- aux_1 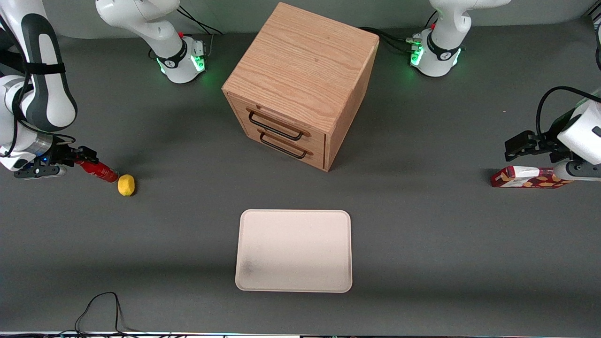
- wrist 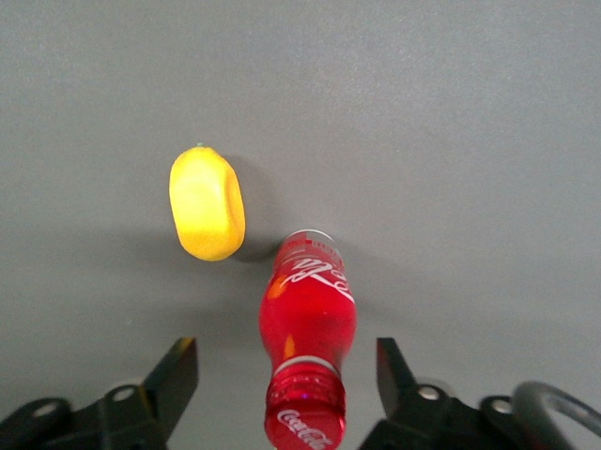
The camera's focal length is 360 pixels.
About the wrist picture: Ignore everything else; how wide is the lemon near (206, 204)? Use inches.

1.9

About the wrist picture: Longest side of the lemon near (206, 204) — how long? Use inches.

3.1

